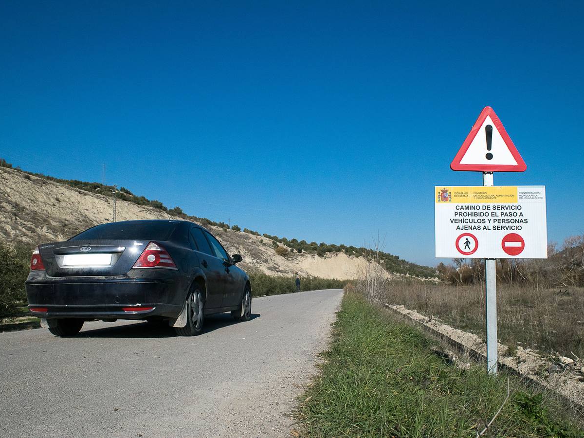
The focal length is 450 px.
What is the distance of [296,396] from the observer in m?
3.45

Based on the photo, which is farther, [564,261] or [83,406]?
[564,261]

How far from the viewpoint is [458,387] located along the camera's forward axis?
11.2 feet

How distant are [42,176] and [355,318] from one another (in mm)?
48283

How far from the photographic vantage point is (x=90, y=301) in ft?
18.1

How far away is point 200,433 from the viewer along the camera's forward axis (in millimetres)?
2680

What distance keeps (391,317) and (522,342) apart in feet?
8.52

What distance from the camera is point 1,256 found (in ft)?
33.2

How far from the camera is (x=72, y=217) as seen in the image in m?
38.9

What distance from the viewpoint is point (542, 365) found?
567 centimetres

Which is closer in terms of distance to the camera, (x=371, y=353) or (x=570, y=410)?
(x=570, y=410)

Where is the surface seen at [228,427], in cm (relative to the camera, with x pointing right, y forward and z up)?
(-39, 281, -129)

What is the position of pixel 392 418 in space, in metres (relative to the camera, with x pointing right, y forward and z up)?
(0.59, 2.68, -1.18)

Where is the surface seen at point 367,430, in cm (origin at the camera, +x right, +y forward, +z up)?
(43, 257, -120)

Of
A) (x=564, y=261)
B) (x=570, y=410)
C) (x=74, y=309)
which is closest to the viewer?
(x=570, y=410)

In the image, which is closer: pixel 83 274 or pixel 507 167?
pixel 507 167

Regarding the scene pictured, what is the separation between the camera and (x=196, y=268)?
6.53m

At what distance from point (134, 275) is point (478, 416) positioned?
13.6 feet

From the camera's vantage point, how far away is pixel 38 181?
41.0 metres

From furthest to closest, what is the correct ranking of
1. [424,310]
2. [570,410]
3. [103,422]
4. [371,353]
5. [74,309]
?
[424,310] > [74,309] > [371,353] > [570,410] > [103,422]

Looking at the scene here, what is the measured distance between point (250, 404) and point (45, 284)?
143 inches

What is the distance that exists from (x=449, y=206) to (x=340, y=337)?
9.04 ft

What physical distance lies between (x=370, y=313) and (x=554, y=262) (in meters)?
9.32
